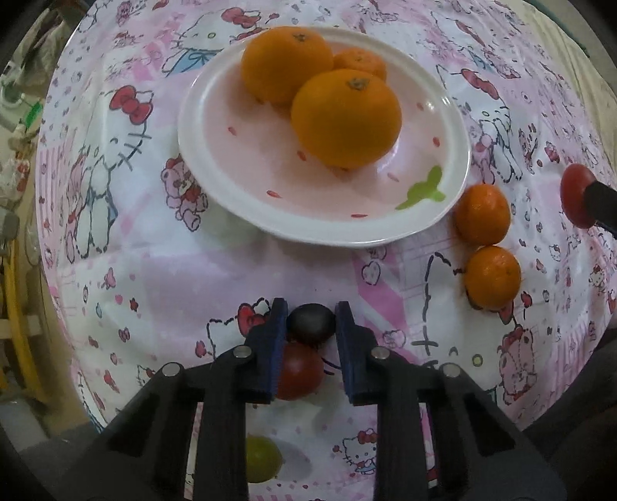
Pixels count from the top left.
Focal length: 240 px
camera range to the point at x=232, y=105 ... 136 mm
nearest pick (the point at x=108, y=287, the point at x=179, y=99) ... the point at x=108, y=287
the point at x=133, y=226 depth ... 106 mm
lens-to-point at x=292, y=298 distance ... 126 mm
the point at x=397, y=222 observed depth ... 118 mm
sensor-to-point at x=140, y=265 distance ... 106 mm
